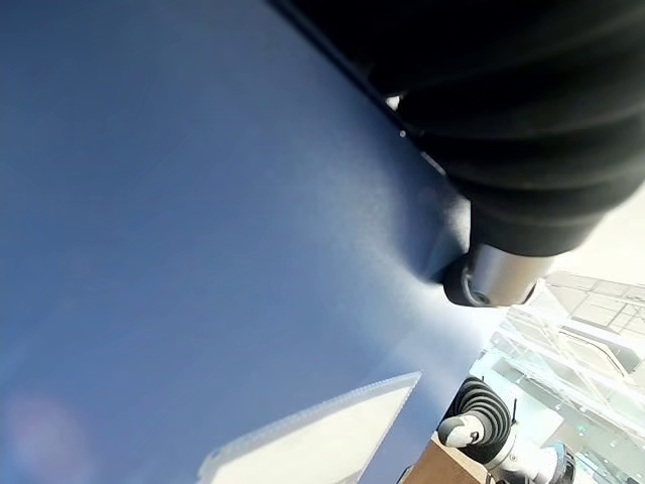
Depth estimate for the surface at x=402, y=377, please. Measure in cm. 17.9 centimetres.
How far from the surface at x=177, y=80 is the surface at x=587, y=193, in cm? 8.3 centimetres.
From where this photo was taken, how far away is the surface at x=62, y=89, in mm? 67 millimetres.
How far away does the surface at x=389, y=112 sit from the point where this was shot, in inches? 4.1 inches.
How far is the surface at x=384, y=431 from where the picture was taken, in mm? 176 millimetres.
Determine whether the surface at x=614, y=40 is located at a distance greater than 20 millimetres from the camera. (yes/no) Yes.
